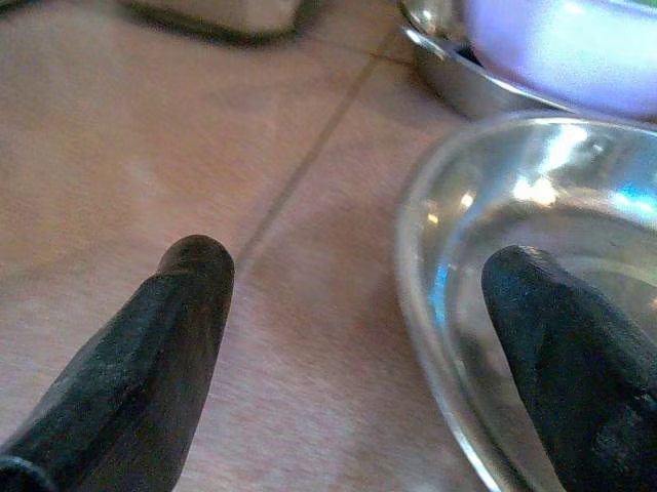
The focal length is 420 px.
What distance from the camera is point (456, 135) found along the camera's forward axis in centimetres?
14.1

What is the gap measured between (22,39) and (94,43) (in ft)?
0.112

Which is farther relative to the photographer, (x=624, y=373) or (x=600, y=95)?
(x=600, y=95)

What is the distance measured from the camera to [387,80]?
8.79 inches

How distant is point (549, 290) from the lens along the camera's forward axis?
0.077m

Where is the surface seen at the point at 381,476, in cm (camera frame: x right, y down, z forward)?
(1.2, 5.6, 9.9)

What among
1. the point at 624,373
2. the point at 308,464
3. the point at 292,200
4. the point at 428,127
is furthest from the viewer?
the point at 428,127

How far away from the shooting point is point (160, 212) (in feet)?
0.482

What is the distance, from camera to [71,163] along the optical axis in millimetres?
159

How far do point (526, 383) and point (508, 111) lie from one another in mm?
142

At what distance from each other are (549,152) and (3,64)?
24.7 cm

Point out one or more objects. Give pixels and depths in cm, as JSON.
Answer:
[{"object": "steel bowl", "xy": [493, 235], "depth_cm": 14.6}]

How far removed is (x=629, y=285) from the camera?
0.462ft

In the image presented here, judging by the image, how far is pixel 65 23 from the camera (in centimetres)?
23.0

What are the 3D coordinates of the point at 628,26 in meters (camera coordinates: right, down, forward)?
(0.105, -0.077, 0.145)

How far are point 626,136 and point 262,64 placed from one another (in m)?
0.173

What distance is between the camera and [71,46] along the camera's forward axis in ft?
0.705

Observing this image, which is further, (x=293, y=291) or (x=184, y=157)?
(x=184, y=157)
